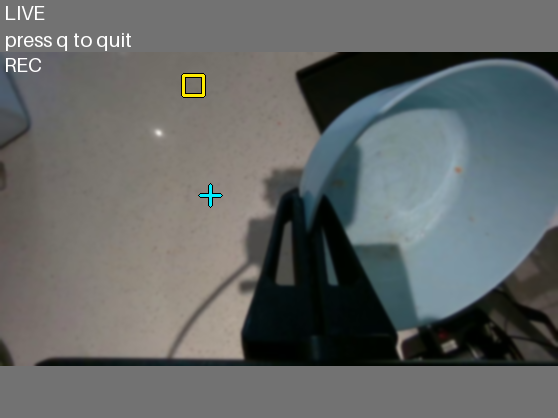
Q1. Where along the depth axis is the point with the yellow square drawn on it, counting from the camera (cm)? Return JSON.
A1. {"answer_cm": 35.9}

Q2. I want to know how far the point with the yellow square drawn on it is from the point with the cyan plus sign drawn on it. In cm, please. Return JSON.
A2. {"answer_cm": 14.4}

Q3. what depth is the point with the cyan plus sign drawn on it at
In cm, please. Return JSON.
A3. {"answer_cm": 34.3}

